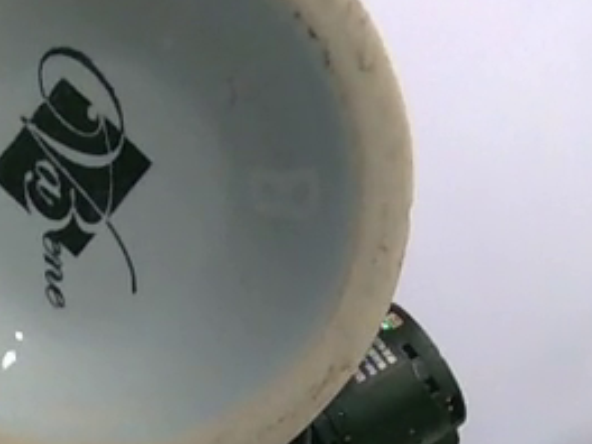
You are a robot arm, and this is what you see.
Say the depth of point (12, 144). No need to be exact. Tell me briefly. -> Point (12, 144) lies at roughly 0.10 m from the camera.
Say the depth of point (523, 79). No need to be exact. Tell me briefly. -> Point (523, 79) lies at roughly 0.79 m from the camera.
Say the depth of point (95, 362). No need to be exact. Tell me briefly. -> Point (95, 362) lies at roughly 0.10 m from the camera.
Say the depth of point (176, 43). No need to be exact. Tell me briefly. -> Point (176, 43) lies at roughly 0.10 m from the camera.
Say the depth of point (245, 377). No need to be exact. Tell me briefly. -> Point (245, 377) lies at roughly 0.10 m from the camera.
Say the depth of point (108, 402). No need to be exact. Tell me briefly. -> Point (108, 402) lies at roughly 0.10 m from the camera.
